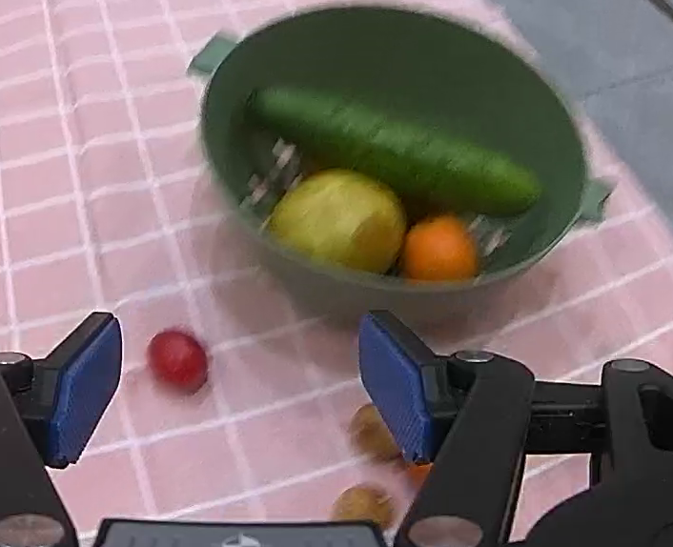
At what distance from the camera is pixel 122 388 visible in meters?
0.329

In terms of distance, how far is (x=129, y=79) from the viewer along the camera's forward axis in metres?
0.446

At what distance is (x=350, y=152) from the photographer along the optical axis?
0.351 m

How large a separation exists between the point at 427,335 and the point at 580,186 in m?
0.107

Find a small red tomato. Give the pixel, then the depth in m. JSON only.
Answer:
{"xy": [179, 358], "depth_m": 0.321}

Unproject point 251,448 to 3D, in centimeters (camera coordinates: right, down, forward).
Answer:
(-3.8, 8.2, 32.2)

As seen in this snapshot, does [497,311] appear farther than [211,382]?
Yes

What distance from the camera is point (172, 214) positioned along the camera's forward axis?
390mm

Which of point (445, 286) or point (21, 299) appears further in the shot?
point (21, 299)

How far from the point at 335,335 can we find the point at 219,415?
72mm

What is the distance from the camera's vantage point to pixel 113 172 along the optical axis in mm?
401

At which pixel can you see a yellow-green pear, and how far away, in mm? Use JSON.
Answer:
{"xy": [336, 218], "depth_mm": 328}

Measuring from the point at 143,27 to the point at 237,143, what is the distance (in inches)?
6.99

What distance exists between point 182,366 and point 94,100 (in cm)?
20.8

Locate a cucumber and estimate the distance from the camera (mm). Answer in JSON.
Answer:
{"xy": [389, 147], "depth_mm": 347}

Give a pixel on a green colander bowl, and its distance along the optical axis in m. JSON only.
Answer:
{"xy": [551, 94], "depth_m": 0.367}

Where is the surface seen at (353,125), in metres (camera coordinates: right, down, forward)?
(0.009, -0.073, 0.349)

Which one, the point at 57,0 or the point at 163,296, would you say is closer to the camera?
the point at 163,296

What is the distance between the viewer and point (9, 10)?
475 millimetres

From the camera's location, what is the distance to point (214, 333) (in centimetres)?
35.3

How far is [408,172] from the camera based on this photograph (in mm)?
348
